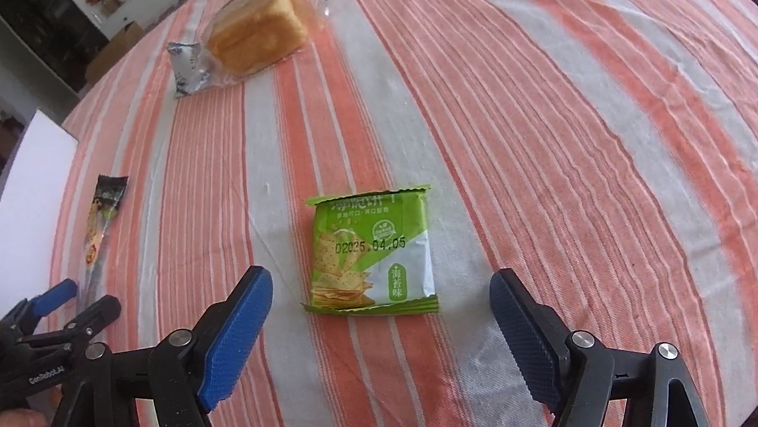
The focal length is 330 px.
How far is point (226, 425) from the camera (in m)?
0.12
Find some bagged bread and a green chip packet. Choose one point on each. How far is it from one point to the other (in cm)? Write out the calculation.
Bagged bread: pixel (274, 14), depth: about 20.0 cm
Green chip packet: pixel (371, 240), depth: about 13.3 cm
Difference across the image: about 15.7 cm
Depth difference = 20.0 - 13.3 = 6.7 cm
Distance = sqrt(difference across the image^2 + depth difference^2) = sqrt(15.7^2 + 6.7^2) = 17.1 cm
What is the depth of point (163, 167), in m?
0.22
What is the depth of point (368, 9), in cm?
23.3
